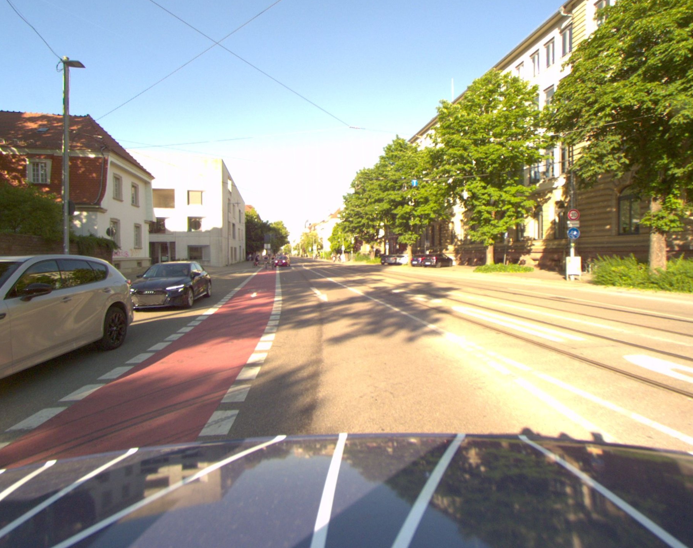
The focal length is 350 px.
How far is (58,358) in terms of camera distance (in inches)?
189

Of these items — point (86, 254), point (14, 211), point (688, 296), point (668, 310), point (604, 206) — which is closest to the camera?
point (668, 310)

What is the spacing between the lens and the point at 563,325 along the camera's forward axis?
7.73 m

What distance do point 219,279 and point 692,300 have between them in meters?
23.7

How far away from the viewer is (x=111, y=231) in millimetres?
21246

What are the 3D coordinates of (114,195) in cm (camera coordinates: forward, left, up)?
(2340, 1580, 536)

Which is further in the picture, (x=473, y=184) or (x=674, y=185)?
(x=473, y=184)

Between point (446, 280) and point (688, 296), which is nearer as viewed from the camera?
point (688, 296)

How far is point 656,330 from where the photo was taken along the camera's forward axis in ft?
23.9

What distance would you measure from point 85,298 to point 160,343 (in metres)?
1.88

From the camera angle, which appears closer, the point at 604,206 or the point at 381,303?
the point at 381,303

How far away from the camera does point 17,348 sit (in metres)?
4.18

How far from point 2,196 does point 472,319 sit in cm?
1875

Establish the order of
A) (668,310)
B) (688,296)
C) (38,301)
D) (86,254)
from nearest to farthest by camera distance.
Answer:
(38,301)
(668,310)
(688,296)
(86,254)

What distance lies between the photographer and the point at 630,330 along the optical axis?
7.43 metres

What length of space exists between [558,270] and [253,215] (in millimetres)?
63866

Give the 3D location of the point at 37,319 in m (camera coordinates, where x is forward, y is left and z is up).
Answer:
(4.46, 3.96, -0.57)

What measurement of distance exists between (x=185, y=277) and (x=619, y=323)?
40.8 feet

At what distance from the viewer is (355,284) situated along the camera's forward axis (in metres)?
18.5

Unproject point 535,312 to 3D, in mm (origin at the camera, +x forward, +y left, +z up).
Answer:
(9646, -5150, -1017)

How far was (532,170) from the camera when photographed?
29.6m

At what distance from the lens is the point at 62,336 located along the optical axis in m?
4.89

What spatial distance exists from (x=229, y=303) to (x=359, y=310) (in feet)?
16.4
